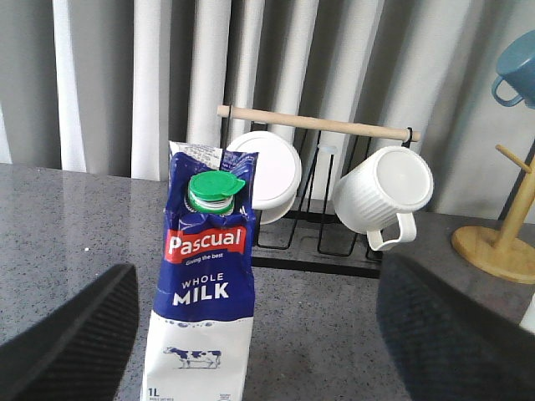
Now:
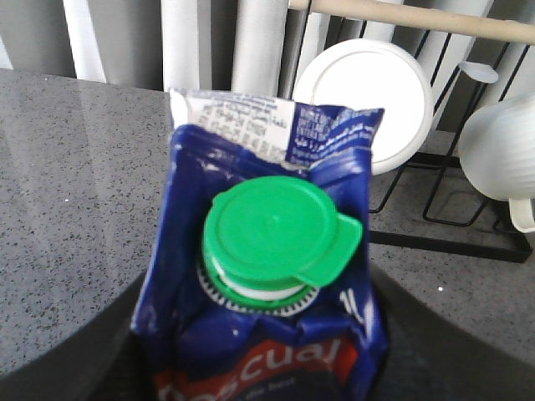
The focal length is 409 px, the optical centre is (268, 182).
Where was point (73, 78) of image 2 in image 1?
[60, 170]
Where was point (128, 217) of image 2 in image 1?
[106, 257]
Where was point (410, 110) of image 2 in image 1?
[288, 169]
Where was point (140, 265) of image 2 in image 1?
hidden
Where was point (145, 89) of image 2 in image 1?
[117, 176]
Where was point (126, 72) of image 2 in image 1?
[103, 164]
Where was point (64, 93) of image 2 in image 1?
[54, 180]
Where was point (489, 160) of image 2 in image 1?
[347, 204]
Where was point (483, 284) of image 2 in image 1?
[358, 291]
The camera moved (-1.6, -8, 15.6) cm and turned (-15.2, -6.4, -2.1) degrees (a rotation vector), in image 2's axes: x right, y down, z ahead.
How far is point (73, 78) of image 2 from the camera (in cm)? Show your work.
In image 1: (60, 170)
Lens distortion: small
Corrected for the turn = (60, 170) rotated by (15.2, 6.4, 2.1) degrees = (109, 54)
Parallax in x = 109 - 73 = 36 px
Pixels from centre = 109 - 268 = -159 px
Depth = (focal length · move right - pixels from centre · move ahead) / parallax = (409 · (-1.6) - (-159) · 15.6) / 36 = (-654.4 - (-2480.4)) / 36 = 1826 / 36 = 50.7 cm
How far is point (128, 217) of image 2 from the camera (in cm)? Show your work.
In image 1: (106, 257)
Lens distortion: small
Corrected for the turn = (106, 257) rotated by (15.2, 6.4, 2.1) degrees = (158, 142)
Parallax in y = 142 - 217 = -75 px
Pixels from centre = 142 - 182 = -40 px
Depth = (focal length · move down - pixels from centre · move ahead) / parallax = (409 · (-8) - (-40) · 15.6) / (-75) = (-3272 - (-624)) / (-75) = -2648 / (-75) = 35.3 cm
